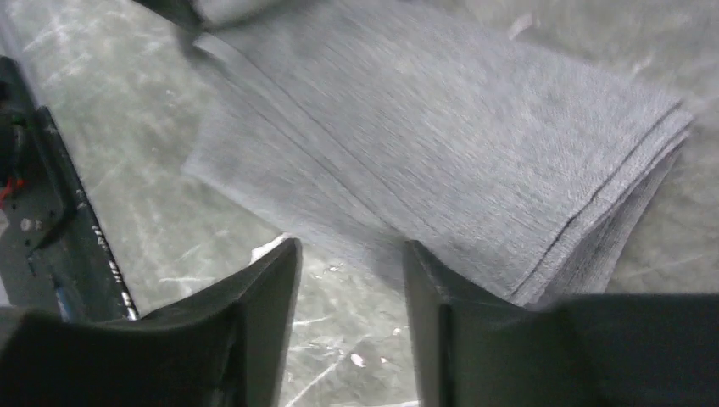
**Is the soft plain grey cloth napkin at x=400, y=127 within 1.1cm of the gripper's line of approach? Answer yes or no.**
no

**if the hand moves 11cm straight ahead, does it still fall short of the soft plain grey cloth napkin at x=400, y=127
Answer yes or no.**
no

